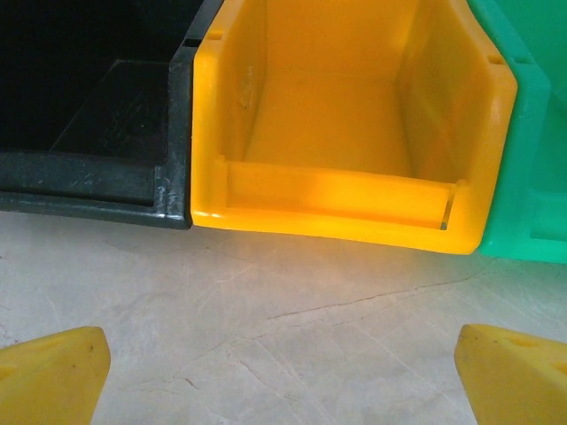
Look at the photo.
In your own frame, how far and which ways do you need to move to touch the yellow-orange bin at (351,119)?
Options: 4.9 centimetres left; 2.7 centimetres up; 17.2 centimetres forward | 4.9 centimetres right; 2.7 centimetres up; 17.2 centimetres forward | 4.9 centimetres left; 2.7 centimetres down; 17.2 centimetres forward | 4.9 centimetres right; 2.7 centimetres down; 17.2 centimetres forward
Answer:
4.9 centimetres right; 2.7 centimetres up; 17.2 centimetres forward
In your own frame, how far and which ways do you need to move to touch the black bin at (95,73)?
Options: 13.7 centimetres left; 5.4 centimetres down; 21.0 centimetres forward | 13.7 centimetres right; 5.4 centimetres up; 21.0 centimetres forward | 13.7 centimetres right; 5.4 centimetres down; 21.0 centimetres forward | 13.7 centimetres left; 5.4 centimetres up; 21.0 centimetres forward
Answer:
13.7 centimetres left; 5.4 centimetres up; 21.0 centimetres forward
